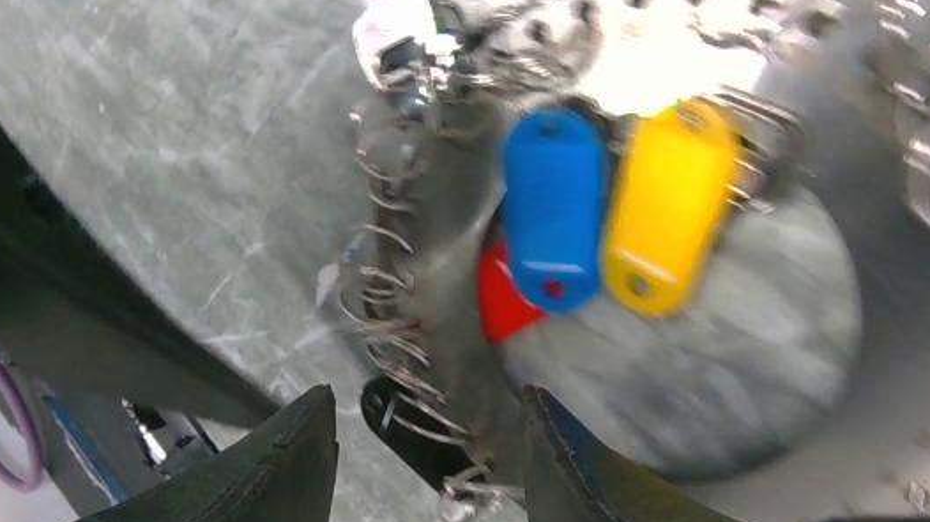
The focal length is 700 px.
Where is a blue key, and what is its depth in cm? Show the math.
Location: (552, 207)
Edge pixels: (555, 110), (555, 312)
Size in the image = 312 - 110 = 202 px
Physical size ≈ 4.9 cm
Distance = focal length × physical size / size in the image = 700 × 4.9 / 202 = 17.0 cm
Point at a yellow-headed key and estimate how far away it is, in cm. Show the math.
Location: (667, 216)
Edge pixels: (640, 313), (698, 99)
Size in the image = √((698 - 640)² + (313 - 99)²) = 222 px
Physical size ≈ 4.8 cm
Distance = focal length × physical size / size in the image = 700 × 4.8 / 222 = 15.1 cm
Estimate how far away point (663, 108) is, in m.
0.138
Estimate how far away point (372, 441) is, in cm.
23.5
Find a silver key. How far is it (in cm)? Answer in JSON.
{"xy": [395, 16], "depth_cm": 17.5}
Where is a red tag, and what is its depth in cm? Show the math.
Location: (504, 314)
Edge pixels: (479, 263), (519, 330)
Size in the image = √((519 - 479)² + (330 - 263)²) = 78 px
Physical size ≈ 2.0 cm
Distance = focal length × physical size / size in the image = 700 × 2.0 / 78 = 17.9 cm
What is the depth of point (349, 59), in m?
0.191
